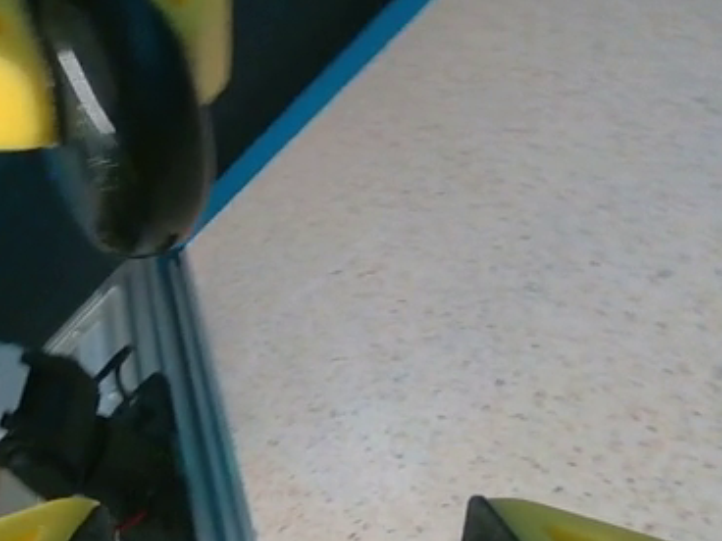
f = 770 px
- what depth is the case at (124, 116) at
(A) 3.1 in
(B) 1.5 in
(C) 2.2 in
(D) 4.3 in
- D
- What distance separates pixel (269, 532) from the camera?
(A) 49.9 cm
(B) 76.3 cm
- A
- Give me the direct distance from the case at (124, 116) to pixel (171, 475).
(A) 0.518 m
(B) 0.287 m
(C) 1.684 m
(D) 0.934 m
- A
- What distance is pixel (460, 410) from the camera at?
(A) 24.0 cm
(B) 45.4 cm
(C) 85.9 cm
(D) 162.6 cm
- B
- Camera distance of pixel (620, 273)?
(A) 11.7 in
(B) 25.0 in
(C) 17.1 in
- C
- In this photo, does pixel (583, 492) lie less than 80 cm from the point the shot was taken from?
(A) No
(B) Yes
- B
